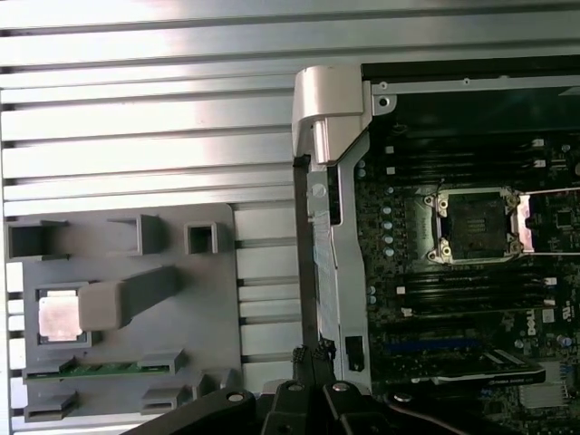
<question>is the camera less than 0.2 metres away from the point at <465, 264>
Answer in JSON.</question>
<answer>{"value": false}</answer>
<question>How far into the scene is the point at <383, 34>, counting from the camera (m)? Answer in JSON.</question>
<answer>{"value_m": 0.380}</answer>
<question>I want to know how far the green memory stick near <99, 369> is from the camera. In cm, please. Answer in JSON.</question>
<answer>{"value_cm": 34.9}</answer>
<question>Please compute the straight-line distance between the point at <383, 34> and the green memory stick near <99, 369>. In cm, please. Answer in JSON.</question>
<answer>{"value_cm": 44.9}</answer>
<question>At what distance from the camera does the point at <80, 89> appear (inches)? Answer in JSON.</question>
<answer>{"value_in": 14.9}</answer>
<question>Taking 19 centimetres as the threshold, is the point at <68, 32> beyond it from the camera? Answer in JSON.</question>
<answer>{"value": true}</answer>
